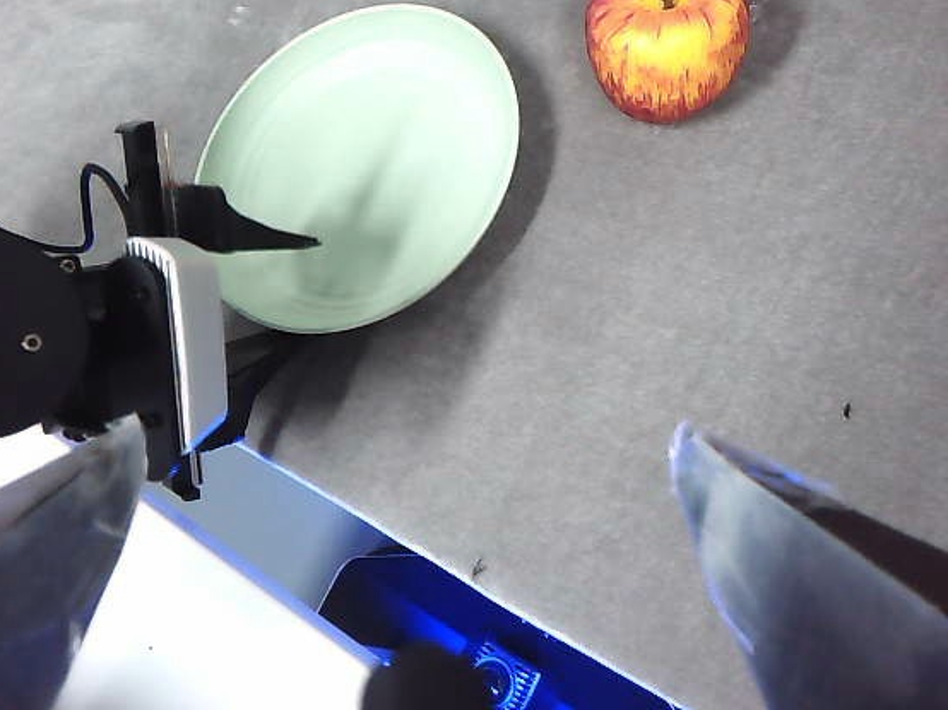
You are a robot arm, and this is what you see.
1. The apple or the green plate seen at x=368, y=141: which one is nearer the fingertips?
Closest is the apple.
